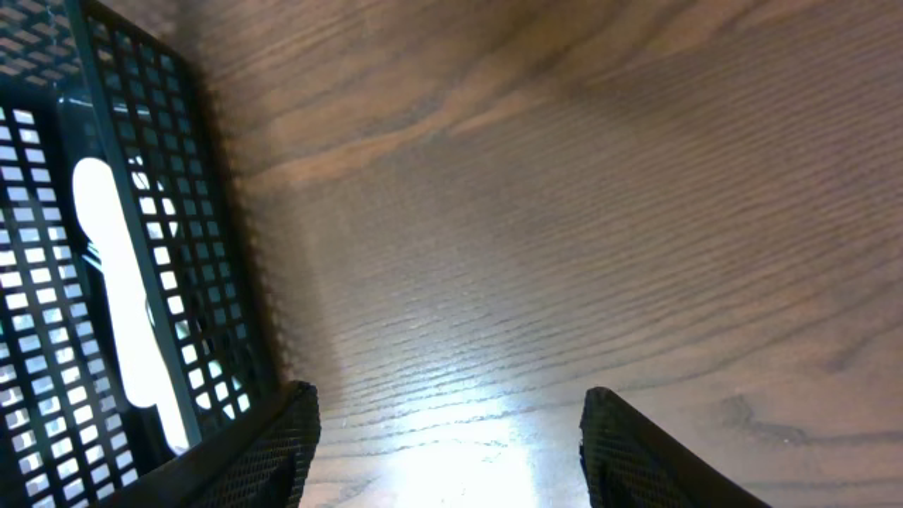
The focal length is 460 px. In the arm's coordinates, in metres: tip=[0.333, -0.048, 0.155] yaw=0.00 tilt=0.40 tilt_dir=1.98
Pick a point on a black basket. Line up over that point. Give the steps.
Black basket: at (99, 99)
Spot straight below the gripper: (498, 296)
Error right in the image ~ -0.169 m
Error up in the image ~ 0.094 m
Image right, in the arm's axes = (cos(yaw), sin(yaw)) = (cos(0.00), sin(0.00)) = (1.000, 0.000)
Image up, in the arm's axes = (-sin(yaw), cos(yaw)) = (0.000, 1.000)
Move = error right * image right + error up * image up = -0.169 * (1.000, 0.000) + 0.094 * (0.000, 1.000) = (-0.169, 0.094) m
New position = tip + move = (0.333, -0.048) + (-0.169, 0.094) = (0.164, 0.046) m
Distance to move = sqrt((-0.169)**2 + 0.094**2) = 0.193 m
Lined up already (within 0.02 m)? 0.193 >= 0.02, so no
